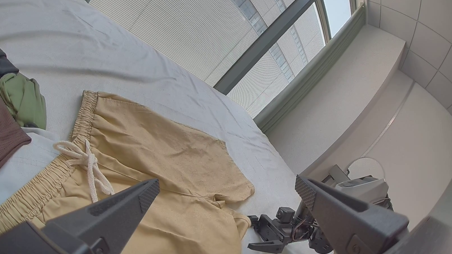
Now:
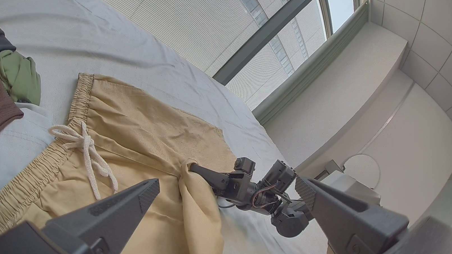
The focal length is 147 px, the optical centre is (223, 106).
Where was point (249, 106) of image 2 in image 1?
[250, 113]
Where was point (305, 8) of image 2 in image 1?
[303, 15]
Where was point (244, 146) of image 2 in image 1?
[247, 157]
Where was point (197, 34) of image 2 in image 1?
[197, 45]
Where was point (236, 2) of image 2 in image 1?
[235, 12]
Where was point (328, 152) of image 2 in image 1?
[332, 156]
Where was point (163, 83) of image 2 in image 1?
[165, 97]
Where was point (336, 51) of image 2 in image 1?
[336, 55]
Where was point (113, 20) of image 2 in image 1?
[114, 33]
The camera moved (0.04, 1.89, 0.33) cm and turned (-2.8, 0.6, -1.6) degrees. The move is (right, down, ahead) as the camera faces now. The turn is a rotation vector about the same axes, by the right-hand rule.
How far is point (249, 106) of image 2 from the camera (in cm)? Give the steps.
In image 1: (250, 113)
Lens distortion: small
With the camera's turn undone = (250, 113) rotated by (2.8, -0.6, 1.6) degrees = (248, 107)
Parallax in x = 248 − 249 = -1 px, too small to triangulate
Depth ≈ 194.0 cm
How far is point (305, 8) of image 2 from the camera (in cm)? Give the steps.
In image 1: (303, 15)
Lens distortion: too large to triangulate
Depth ≈ 137.4 cm
